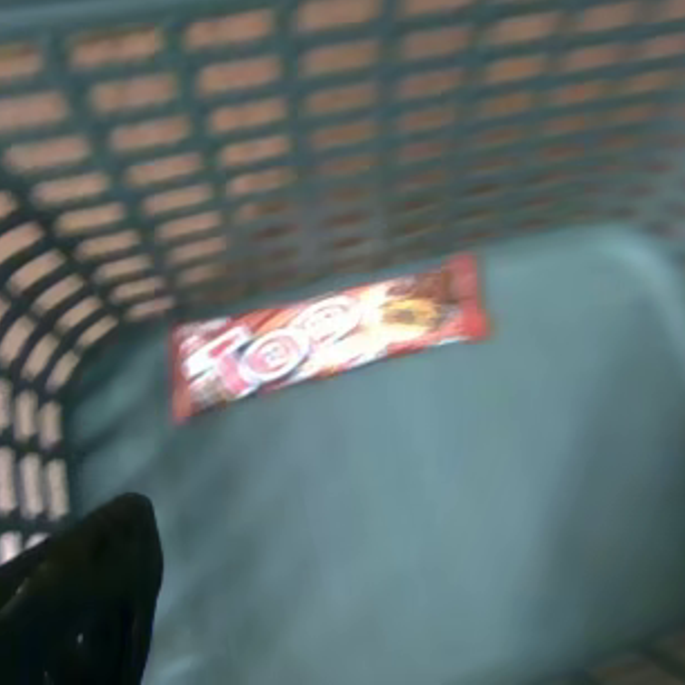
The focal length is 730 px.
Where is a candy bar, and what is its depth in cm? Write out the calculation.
Pixel: (325, 334)
Opposite edges: (170, 376), (477, 291)
Apparent span = √((477 - 170)² + (376 - 291)²) = 319 px
Real span ≈ 17.3 cm
Distance = focal length × real span / apparent span = 730 × 17.3 / 319 = 39.6 cm
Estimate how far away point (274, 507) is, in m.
0.374
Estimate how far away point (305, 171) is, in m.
0.316
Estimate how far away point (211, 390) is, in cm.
38.0
